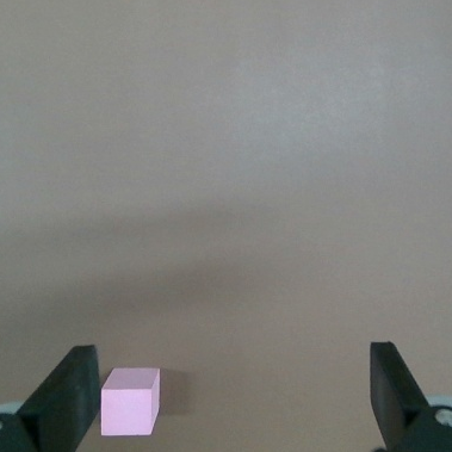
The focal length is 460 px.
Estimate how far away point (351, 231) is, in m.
0.630
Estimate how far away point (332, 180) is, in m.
0.625
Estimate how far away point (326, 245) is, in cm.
63.0
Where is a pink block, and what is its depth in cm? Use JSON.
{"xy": [132, 389], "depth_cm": 57.4}
